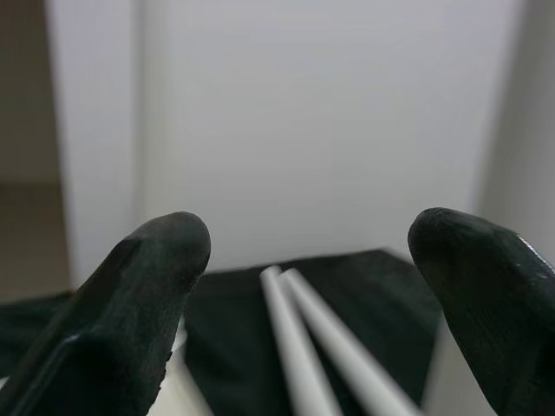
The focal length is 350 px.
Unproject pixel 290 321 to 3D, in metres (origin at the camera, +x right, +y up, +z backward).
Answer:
(0.009, -0.145, -0.453)

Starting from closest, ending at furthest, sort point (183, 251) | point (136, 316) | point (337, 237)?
point (136, 316) < point (183, 251) < point (337, 237)

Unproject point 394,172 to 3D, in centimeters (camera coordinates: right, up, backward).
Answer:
(23.7, 7.6, -75.8)

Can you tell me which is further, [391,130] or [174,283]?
[391,130]

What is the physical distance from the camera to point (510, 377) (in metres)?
0.065

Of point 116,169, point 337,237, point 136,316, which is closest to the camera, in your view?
point 136,316

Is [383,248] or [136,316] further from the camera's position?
[383,248]

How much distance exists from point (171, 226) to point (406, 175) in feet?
2.458

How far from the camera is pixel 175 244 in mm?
80

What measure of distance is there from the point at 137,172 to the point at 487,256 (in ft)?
1.594

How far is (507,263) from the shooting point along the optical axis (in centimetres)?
6.6

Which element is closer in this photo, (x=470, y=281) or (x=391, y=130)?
(x=470, y=281)

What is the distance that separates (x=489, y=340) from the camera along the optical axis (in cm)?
6.9

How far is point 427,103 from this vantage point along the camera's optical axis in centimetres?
75.0

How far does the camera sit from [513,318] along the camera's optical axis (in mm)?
63

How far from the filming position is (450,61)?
2.457 ft

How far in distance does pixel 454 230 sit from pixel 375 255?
0.702 meters

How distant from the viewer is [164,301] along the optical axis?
7.1 cm

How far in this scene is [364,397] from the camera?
13.21 inches

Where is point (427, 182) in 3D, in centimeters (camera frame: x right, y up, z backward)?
(32.4, 5.6, -79.3)

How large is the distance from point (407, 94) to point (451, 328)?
0.738 meters
